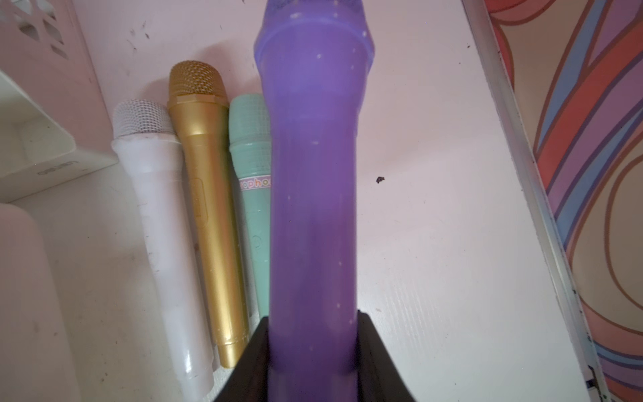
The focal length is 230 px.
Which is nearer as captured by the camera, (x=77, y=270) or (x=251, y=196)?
(x=251, y=196)

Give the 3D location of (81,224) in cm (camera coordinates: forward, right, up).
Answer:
(20.7, -21.2, -2.0)

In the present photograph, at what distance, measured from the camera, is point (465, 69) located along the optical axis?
22.6 centimetres

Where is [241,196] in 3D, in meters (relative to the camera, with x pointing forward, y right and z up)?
(0.204, -0.063, 0.004)

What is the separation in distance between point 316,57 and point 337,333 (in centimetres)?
8.0

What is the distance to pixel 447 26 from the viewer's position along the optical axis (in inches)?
8.94

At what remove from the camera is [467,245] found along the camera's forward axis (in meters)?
0.221

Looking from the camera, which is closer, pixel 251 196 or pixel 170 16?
pixel 251 196

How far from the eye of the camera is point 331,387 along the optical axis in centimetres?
6.1

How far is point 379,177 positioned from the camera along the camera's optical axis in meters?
0.218

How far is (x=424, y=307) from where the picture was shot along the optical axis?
0.217m

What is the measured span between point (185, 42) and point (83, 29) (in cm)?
9.3

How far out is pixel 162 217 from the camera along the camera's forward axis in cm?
18.0

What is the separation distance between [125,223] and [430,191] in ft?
0.955

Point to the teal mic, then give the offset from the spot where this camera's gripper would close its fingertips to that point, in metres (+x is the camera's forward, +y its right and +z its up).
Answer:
(252, 195), offset (0.083, -0.048, 0.055)

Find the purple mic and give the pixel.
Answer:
(313, 174)

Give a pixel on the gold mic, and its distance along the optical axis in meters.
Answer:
[205,208], 0.183 meters

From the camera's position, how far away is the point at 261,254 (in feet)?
0.596

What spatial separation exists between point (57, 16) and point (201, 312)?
259 millimetres
